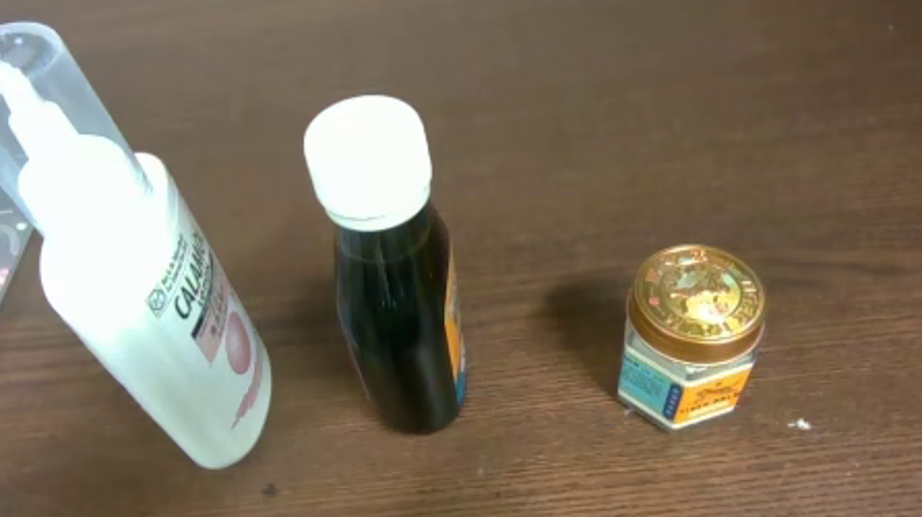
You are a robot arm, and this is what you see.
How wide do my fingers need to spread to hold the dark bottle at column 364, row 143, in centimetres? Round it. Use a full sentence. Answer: To grasp the dark bottle at column 364, row 143, the gripper must open about 3 cm.
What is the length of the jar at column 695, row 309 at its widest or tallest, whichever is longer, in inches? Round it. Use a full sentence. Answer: Tip to tip, the jar at column 695, row 309 measures about 2 in.
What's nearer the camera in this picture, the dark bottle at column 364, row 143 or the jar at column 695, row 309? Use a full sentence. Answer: Looking at the dark bottle at column 364, row 143 and the jar at column 695, row 309, what sits nearer the lens is the dark bottle.
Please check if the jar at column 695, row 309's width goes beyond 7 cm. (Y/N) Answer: N
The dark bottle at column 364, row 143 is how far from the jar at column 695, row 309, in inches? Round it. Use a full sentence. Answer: Measured point to point, the jar at column 695, row 309 and the dark bottle at column 364, row 143 are 4 in apart.
